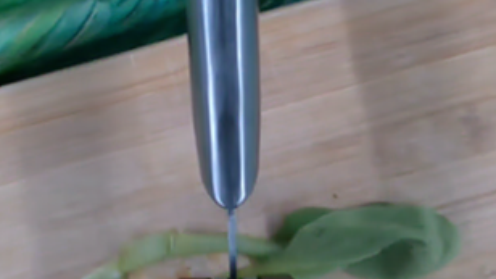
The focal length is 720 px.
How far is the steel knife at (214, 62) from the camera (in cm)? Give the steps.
Actual size ≈ 1.6 cm
Edge pixels: (190, 64), (258, 61)
Size in pixels = √((258 - 190)² + (64 - 61)²) = 68 px
Distance = focal length · actual size / size in pixels = 720 · 1.6 / 68 = 16.9 cm
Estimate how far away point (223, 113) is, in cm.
16.7
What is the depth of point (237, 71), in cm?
16.6
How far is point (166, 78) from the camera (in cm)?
29.1
